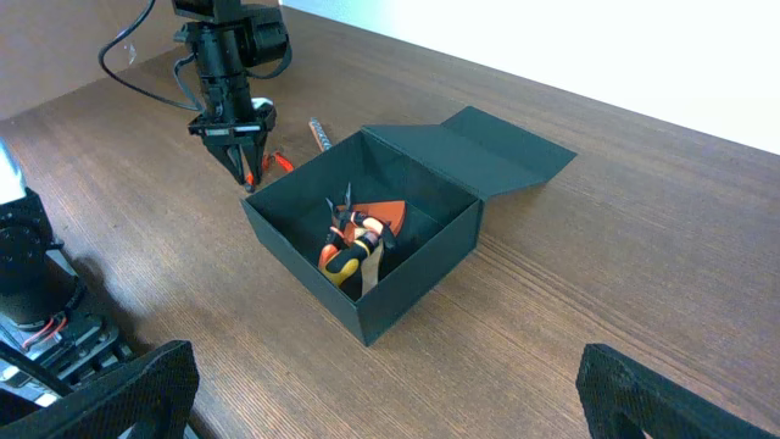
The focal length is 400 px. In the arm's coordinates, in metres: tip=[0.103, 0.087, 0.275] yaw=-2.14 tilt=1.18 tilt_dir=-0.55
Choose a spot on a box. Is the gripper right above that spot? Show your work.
Box: pixel (443, 166)
Where the gripper would land: below the picture
Gap right in the picture: about 0.052 m
Gap up in the picture: about 0.324 m
Picture right, in the arm's axes = (cos(yaw), sin(yaw)) = (cos(-2.14), sin(-2.14)) = (-0.539, -0.842)
Picture up, in the arm's axes = (-sin(yaw), cos(yaw)) = (0.842, -0.539)
Move = gap right * picture right + gap up * picture up = 0.052 * (-0.539, -0.842) + 0.324 * (0.842, -0.539) = (0.245, -0.218) m
Target = tip + move = (0.103, 0.087) + (0.245, -0.218) = (0.348, -0.131) m
Length of the move = sqrt(0.245^2 + (-0.218)^2) = 0.328 m
Lined up (within 0.02 m)? 0.328 >= 0.02, so no
